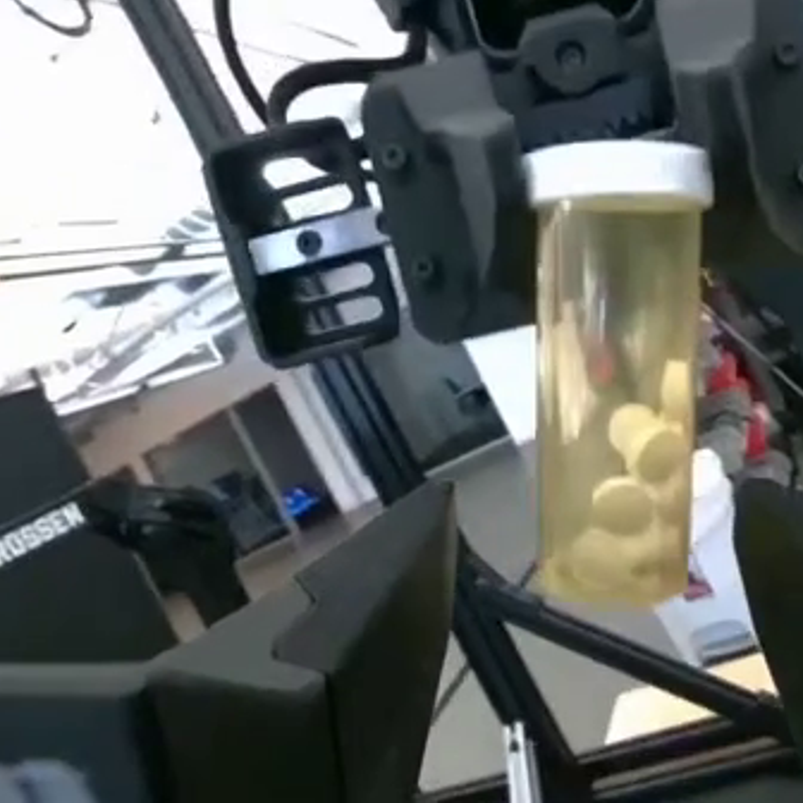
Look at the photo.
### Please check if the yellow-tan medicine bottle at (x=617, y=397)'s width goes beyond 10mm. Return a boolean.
True

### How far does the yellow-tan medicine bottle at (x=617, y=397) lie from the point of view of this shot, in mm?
104mm.

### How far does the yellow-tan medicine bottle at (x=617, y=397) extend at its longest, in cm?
6.2cm.

